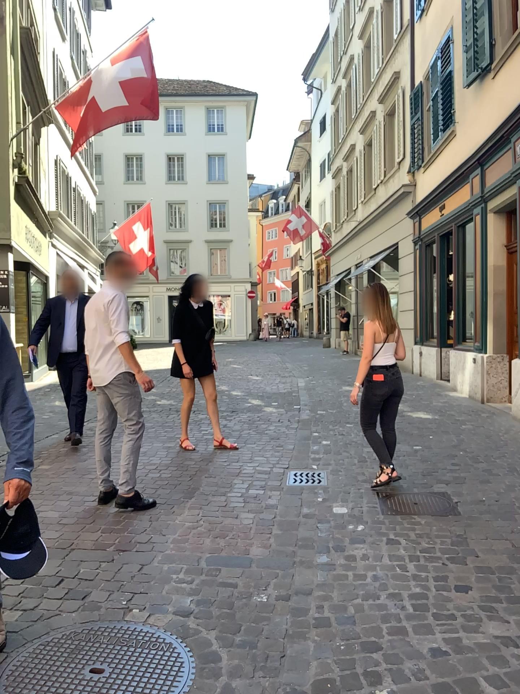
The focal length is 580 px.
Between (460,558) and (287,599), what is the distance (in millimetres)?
1017

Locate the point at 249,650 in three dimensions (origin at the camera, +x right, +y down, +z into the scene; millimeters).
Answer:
(-47, 1214, 2309)

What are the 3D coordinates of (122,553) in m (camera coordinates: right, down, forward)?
(-0.77, 1.16, 3.23)

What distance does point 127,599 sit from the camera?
2711 millimetres

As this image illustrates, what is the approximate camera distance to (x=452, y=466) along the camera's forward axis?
4.75 metres

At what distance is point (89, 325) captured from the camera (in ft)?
13.0

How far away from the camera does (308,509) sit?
3.94 metres

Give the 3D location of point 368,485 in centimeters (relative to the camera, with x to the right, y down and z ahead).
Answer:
(83, 108, 447)

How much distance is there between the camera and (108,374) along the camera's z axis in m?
3.98

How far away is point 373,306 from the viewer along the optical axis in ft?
14.3

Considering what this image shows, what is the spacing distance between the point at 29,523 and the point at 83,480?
9.47 ft

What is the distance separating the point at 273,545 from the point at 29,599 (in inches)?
51.9

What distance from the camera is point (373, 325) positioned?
14.4 feet

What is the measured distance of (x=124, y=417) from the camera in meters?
3.99

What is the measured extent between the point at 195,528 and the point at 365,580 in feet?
3.81

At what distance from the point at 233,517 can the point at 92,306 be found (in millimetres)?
1684

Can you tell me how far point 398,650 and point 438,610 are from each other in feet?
1.27

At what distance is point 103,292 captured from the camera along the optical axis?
12.8 feet
